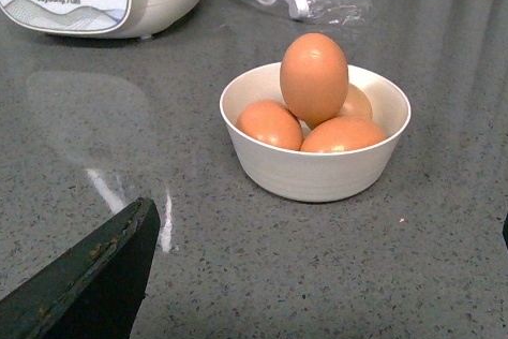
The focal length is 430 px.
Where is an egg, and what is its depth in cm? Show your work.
Position in the image: (265, 120)
Opposite edges: (241, 112), (301, 132)
Apparent span = sqrt((301 - 241)^2 + (132 - 112)^2) = 63 px
Physical span ≈ 4.0 cm
Distance from the camera = focal length * physical span / apparent span = 430 * 4.0 / 63 = 27.3 cm
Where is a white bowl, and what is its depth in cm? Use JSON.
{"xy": [296, 175], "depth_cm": 23.3}
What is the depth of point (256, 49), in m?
0.461
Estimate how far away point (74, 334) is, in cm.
6.9
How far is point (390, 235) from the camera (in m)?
0.234
